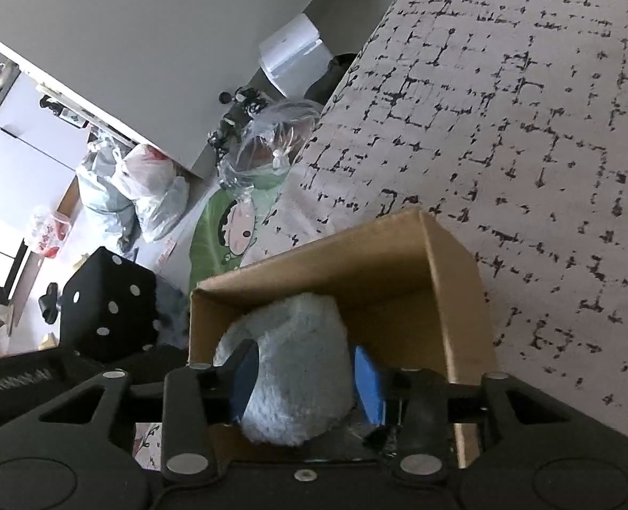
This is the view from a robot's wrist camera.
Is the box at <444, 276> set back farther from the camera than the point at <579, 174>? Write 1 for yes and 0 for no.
0
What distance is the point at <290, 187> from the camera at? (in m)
0.344
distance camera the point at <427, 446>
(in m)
0.061
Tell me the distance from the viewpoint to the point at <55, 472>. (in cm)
4.6
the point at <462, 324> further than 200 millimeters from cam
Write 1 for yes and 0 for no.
0
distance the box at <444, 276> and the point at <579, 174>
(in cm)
14.2
